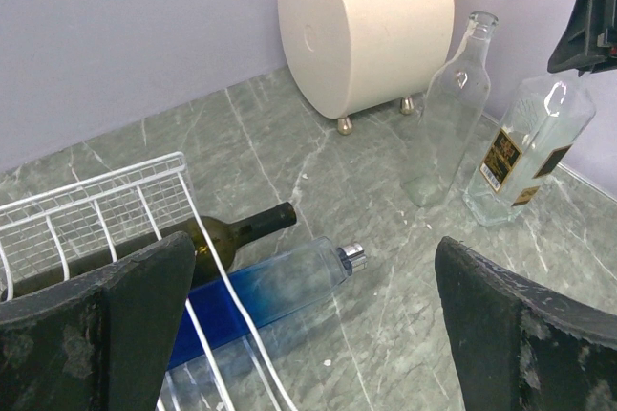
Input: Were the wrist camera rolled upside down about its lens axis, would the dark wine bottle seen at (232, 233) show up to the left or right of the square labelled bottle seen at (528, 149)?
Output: right
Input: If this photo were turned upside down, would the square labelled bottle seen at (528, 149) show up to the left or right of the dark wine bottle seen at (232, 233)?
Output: left
